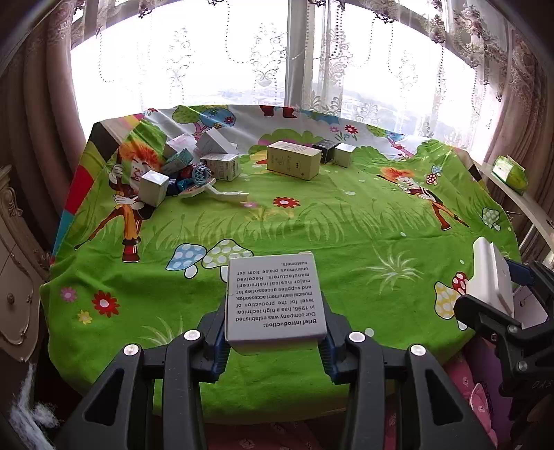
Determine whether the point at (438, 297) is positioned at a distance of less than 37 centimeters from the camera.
Yes
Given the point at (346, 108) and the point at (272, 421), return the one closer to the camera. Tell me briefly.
The point at (272, 421).
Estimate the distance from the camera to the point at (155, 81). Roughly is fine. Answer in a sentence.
Its depth is about 42 centimeters.
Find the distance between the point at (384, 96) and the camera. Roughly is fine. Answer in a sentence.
It's roughly 53 centimeters from the lens.
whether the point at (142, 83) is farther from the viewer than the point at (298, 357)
Yes
